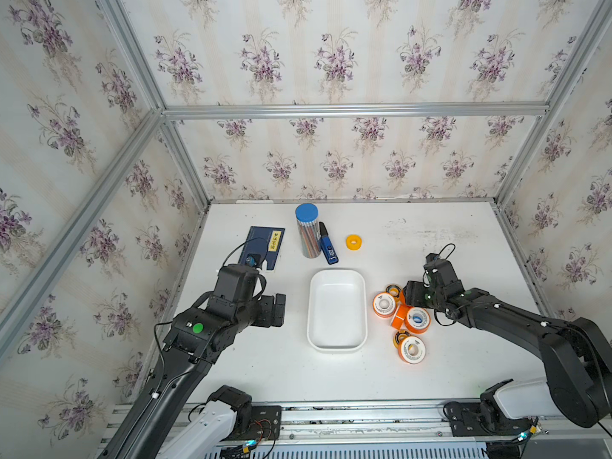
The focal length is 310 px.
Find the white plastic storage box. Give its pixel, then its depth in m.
(337, 312), 0.928 m
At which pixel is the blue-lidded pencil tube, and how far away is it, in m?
(307, 214), 0.936 m
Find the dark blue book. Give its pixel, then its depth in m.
(272, 235), 1.113 m
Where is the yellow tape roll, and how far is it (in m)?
(353, 242), 1.103 m
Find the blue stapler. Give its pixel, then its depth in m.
(329, 252), 1.031 m
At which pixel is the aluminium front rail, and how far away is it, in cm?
(327, 426), 74.7 cm
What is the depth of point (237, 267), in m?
0.555
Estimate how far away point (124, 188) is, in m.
0.834
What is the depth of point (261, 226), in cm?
115.2
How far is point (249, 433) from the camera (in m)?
0.734
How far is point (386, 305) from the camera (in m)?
0.934
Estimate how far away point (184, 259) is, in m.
1.114
